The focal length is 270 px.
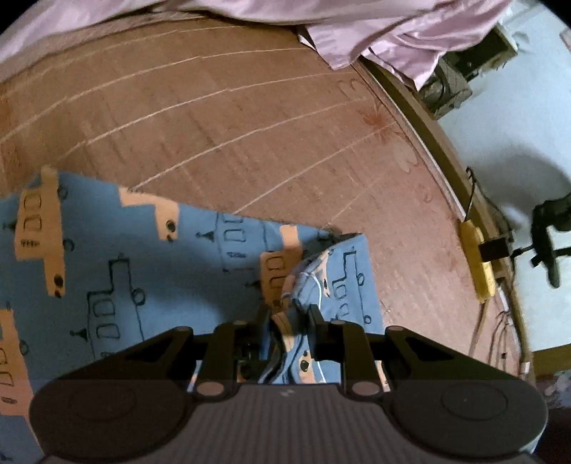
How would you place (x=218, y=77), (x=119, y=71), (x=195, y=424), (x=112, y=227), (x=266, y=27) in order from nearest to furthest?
(x=195, y=424)
(x=112, y=227)
(x=119, y=71)
(x=218, y=77)
(x=266, y=27)

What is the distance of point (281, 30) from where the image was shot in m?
0.338

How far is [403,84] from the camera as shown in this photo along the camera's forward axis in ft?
1.440

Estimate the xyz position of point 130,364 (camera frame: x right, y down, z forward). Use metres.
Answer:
(-0.048, 0.036, 0.063)

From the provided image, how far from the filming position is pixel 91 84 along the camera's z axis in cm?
16.9

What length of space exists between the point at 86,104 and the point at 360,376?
0.944 ft

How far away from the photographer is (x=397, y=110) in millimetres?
455

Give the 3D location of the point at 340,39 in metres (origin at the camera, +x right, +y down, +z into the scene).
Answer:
(0.093, -0.367, 0.351)

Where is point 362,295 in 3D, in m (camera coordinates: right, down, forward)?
(0.067, 0.044, 0.230)

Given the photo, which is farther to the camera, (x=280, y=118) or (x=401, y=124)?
(x=401, y=124)

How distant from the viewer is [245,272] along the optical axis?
0.207 metres

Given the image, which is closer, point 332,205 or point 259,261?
point 259,261

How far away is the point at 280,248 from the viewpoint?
228mm

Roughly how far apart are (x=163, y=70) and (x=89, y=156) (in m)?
0.131

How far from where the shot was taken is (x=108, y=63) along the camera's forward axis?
181 mm

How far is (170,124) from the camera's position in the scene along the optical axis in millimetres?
207

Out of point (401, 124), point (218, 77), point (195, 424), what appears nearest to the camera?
point (195, 424)

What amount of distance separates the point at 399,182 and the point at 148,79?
364 millimetres

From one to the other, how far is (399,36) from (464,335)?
0.624 m

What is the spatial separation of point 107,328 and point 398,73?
61.5cm

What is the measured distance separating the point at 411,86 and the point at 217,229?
0.505m

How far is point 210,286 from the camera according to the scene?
18.9cm

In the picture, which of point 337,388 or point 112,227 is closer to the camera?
point 337,388
